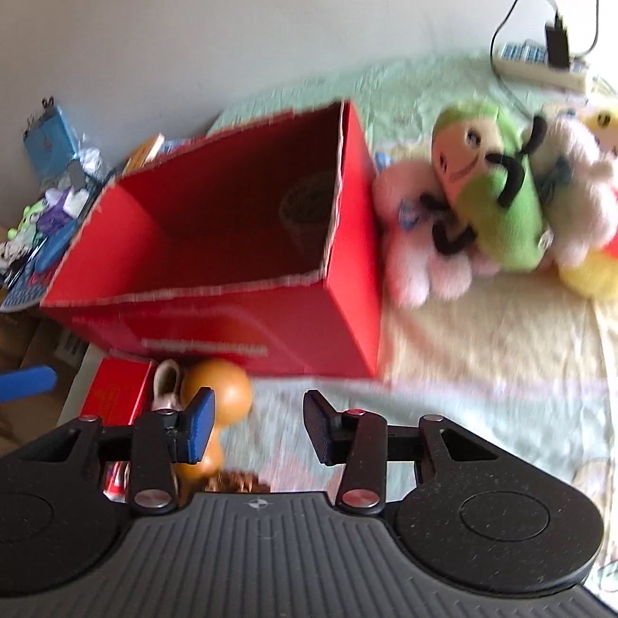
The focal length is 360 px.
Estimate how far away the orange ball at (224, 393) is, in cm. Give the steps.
Actual size ≈ 5.5 cm
Edge pixels: (189, 371), (249, 410)
Size in pixels = sqrt((249 - 189)^2 + (410 - 371)^2) = 72 px
Distance from the camera = focal length * actual size / size in pixels = 360 * 5.5 / 72 = 27.5 cm
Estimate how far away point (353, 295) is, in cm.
19.7
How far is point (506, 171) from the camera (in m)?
0.159
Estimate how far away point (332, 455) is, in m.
0.090
